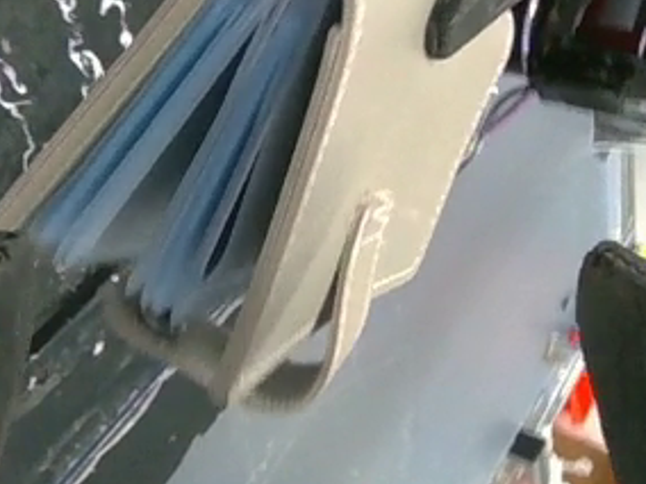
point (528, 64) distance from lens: 0.562 metres
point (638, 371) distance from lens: 0.120 metres
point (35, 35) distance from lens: 0.355 metres
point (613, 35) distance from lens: 0.527 metres
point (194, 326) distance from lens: 0.164 metres
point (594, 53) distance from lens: 0.531 metres
